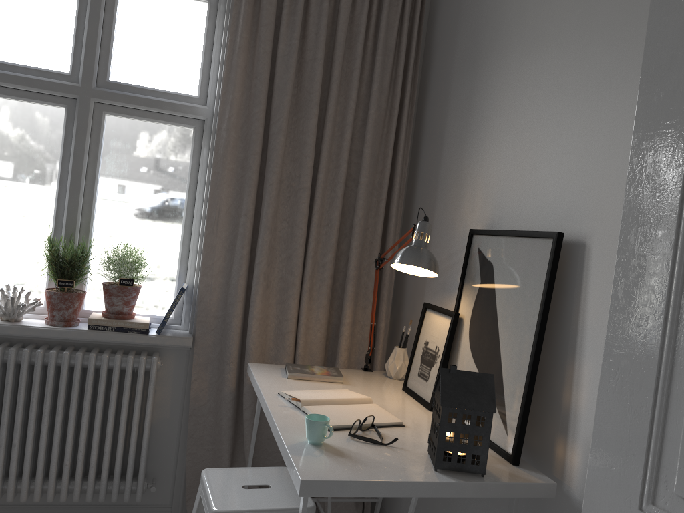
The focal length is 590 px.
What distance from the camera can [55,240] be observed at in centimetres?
248

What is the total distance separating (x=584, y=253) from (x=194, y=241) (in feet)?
5.50

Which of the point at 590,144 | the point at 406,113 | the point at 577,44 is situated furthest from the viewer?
the point at 406,113

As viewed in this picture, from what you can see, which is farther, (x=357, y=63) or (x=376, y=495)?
(x=357, y=63)

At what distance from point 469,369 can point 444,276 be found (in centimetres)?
50

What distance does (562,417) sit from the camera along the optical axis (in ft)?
4.96

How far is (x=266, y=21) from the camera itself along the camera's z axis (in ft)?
7.96

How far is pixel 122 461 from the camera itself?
96.7 inches

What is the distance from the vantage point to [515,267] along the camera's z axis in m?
1.70

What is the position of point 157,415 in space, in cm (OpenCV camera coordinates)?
(-79, 69, 253)

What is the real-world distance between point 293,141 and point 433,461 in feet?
5.00

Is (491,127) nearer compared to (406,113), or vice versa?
(491,127)

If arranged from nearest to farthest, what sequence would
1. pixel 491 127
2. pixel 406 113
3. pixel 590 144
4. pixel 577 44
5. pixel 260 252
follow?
pixel 590 144 → pixel 577 44 → pixel 491 127 → pixel 260 252 → pixel 406 113

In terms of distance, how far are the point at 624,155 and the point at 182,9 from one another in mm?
1986

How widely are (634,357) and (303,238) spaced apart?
1.59m

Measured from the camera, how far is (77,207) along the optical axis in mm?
2468

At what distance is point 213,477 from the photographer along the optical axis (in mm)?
1818

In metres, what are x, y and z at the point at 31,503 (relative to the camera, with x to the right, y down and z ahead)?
(-1.27, 1.02, 2.42)

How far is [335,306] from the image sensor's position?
2.63 meters

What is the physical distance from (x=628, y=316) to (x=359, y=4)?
1.93 m

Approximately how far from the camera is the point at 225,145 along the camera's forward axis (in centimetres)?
243

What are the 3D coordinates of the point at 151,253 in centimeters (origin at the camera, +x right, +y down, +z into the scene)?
(-84, 0, 260)

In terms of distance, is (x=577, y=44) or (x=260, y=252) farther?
(x=260, y=252)
